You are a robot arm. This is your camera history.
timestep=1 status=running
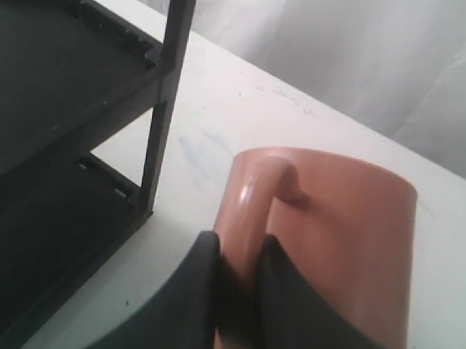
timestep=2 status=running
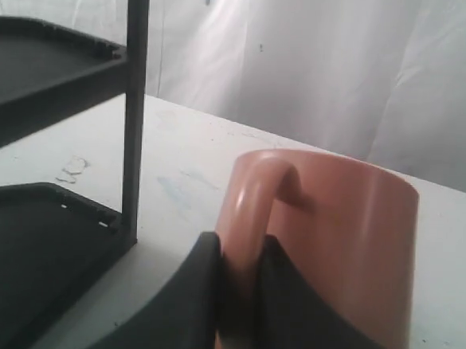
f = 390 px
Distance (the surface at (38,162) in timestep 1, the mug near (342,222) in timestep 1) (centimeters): 13
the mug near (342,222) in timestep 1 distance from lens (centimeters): 13
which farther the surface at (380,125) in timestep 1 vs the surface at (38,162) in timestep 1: surface at (380,125) in timestep 1
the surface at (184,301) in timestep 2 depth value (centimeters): 8
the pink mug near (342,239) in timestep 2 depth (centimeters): 14
